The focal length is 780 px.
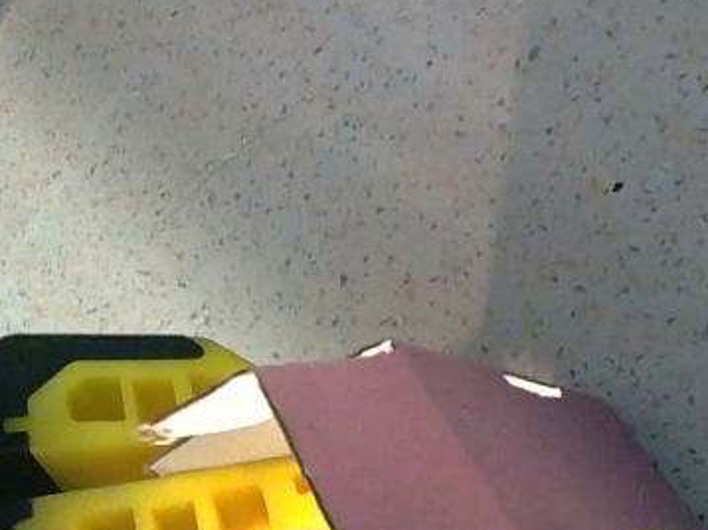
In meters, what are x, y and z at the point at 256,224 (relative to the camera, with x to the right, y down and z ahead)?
(-0.038, -0.016, 0.319)

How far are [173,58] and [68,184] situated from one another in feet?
0.267

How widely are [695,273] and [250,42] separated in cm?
21.4

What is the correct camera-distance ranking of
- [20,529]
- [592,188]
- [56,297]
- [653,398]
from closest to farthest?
[20,529] < [653,398] < [592,188] < [56,297]

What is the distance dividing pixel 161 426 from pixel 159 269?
0.660 ft

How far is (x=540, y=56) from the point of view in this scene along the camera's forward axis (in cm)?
26.1

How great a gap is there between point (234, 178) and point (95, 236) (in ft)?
0.273

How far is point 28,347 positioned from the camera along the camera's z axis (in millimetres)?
157

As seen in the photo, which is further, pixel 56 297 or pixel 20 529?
pixel 56 297

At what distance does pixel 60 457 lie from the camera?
14.5 cm

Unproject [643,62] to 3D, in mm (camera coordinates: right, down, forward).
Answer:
(93, -65, 240)

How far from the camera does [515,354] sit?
0.804ft

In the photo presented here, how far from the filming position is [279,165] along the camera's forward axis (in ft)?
1.045

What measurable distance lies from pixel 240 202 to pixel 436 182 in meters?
0.091

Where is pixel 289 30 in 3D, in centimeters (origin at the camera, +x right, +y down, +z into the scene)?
(-2.6, -9.7, 33.0)

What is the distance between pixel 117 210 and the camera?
368 millimetres

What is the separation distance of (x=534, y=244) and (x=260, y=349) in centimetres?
11.7

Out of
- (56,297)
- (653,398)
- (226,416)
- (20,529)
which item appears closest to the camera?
(20,529)

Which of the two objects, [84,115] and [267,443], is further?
[84,115]

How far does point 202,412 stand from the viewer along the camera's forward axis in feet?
0.502

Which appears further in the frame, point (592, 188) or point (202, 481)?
point (592, 188)

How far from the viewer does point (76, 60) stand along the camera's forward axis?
1.340 ft

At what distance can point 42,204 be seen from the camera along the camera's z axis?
40.1cm
